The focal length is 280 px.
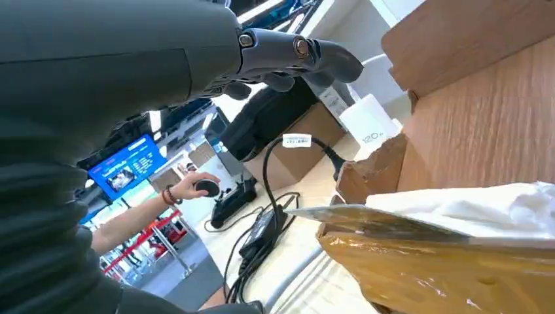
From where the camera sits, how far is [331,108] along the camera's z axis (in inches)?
31.08

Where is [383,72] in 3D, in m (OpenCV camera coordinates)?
(0.256, -0.213, 0.697)

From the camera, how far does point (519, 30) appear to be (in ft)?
0.660

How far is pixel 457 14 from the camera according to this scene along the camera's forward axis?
0.732ft

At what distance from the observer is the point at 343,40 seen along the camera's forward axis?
714 millimetres

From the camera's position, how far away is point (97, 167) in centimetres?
526.5

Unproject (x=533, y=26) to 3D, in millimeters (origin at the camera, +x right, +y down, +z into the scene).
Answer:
(177, -93, 195)

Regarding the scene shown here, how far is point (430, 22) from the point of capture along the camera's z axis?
0.239 m

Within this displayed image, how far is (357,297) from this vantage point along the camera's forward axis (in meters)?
0.217

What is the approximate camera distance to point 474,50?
0.230m

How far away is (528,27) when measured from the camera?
0.647ft
